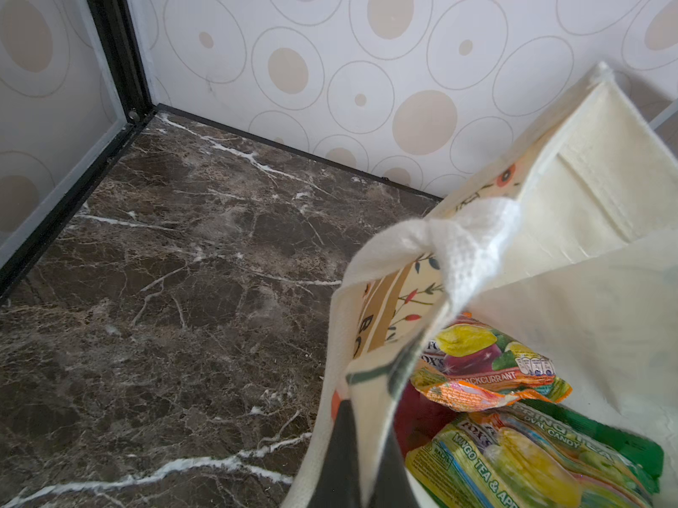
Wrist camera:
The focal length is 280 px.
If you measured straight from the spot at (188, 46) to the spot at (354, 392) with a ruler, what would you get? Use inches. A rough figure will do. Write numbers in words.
Twenty inches.

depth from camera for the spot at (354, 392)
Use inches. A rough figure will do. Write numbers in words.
Three inches.

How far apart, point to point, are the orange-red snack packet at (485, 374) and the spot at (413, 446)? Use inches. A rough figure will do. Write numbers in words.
Three inches.

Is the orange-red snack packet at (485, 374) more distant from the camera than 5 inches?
Yes.

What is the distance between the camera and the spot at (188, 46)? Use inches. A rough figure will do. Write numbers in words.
Sixteen inches.

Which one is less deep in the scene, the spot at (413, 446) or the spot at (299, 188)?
The spot at (413, 446).

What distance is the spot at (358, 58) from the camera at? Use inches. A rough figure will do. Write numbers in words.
Sixteen inches.

